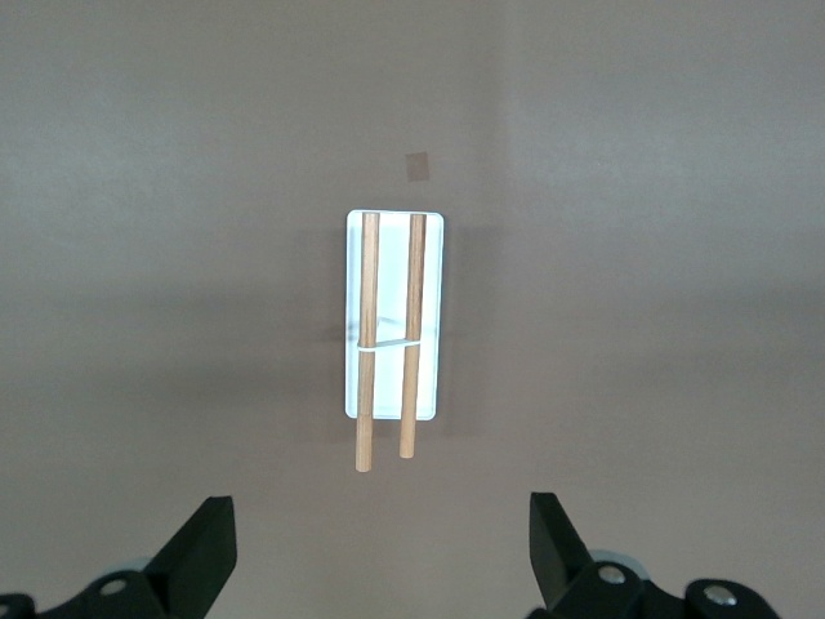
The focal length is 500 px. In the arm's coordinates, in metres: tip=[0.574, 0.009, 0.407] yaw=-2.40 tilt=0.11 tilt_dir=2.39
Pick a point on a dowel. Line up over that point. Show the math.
Dowel: at (417, 219)
Where the gripper would land: (403, 299)
Offset right in the image ≈ 0.015 m
Offset up in the image ≈ 0.088 m
Image right, in the arm's axes = (cos(yaw), sin(yaw)) = (cos(-2.40), sin(-2.40)) = (-0.737, -0.675)
Image up, in the arm's axes = (-sin(yaw), cos(yaw)) = (0.675, -0.737)
Move = offset right × image right + offset up × image up = 0.015 × (-0.737, -0.675) + 0.088 × (0.675, -0.737) = (0.048, -0.075) m
New position = tip + move = (0.574, 0.009) + (0.048, -0.075) = (0.622, -0.066) m
Distance to move = √(0.048² + (-0.075)²) = 0.089 m
Already lined up (within 0.02 m)? 0.089 ≥ 0.02, so no
